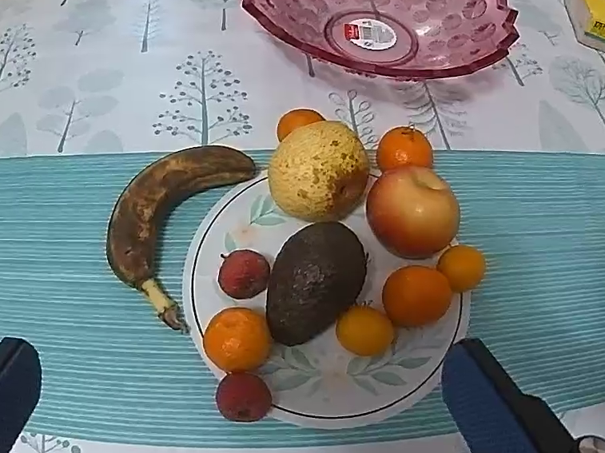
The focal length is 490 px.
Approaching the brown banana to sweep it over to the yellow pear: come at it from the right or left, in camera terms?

Left

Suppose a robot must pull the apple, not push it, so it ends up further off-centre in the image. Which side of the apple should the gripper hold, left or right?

Right

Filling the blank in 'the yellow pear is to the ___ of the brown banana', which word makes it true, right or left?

Right

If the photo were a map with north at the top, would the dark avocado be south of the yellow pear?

Yes

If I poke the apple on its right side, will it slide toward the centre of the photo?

Yes

